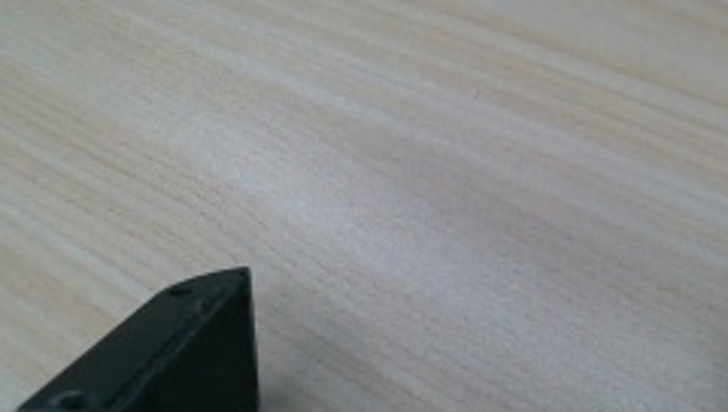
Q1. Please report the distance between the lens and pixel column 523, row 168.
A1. 122 millimeters

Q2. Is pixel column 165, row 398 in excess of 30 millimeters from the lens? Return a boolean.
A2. true

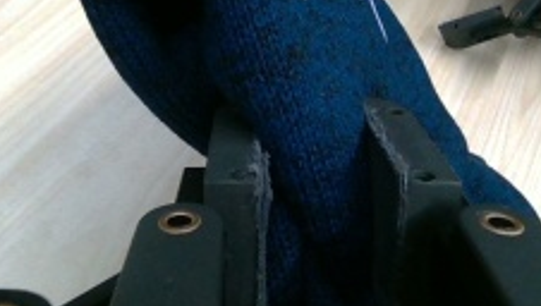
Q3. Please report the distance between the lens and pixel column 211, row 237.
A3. 69 millimeters

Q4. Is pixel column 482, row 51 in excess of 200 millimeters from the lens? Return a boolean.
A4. true

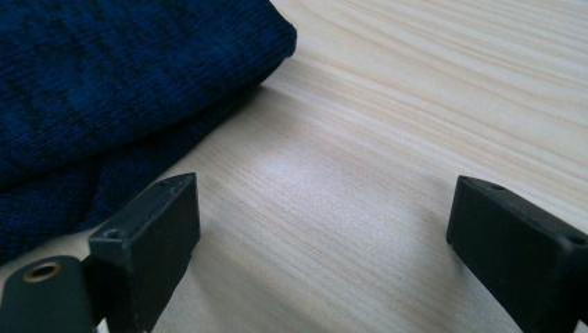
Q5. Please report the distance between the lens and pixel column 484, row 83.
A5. 135 millimeters

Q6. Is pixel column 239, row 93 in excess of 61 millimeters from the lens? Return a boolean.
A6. true

